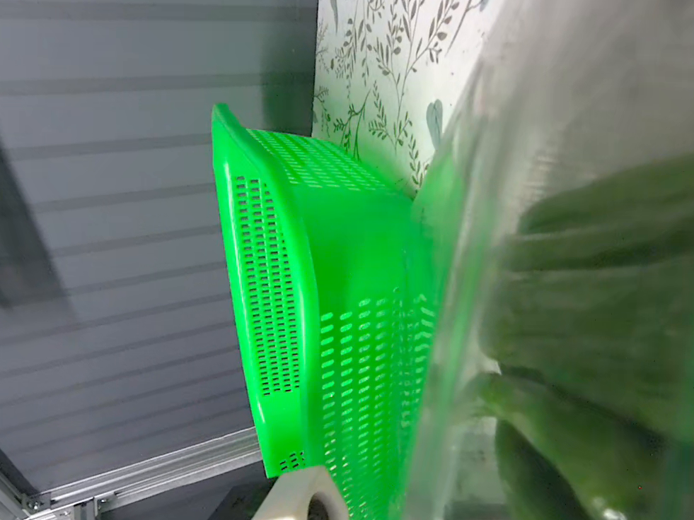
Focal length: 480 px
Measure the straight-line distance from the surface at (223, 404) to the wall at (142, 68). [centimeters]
54.2 cm
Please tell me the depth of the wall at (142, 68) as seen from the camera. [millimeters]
458 mm
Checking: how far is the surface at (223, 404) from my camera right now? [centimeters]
83.0 cm
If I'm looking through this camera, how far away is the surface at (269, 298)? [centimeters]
52.2 cm
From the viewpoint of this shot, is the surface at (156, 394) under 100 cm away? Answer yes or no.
yes
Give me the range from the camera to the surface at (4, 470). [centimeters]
73.1 cm
